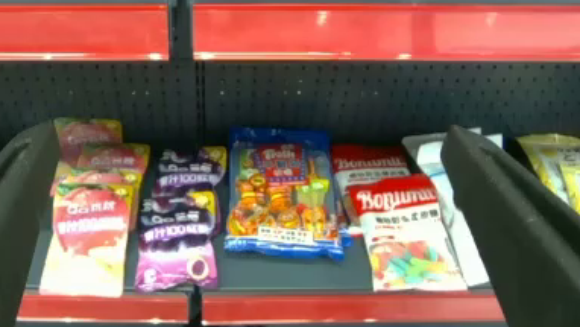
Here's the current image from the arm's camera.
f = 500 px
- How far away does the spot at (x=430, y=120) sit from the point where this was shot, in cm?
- Maybe 87.3 cm.
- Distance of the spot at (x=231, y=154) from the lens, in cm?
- 76.7 cm.
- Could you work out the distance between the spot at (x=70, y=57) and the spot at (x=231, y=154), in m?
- I get 0.422 m.
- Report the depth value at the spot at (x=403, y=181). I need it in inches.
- 30.0 in, roughly.
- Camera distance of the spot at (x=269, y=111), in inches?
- About 31.9 in from the camera.
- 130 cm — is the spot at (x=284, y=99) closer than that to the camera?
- Yes.
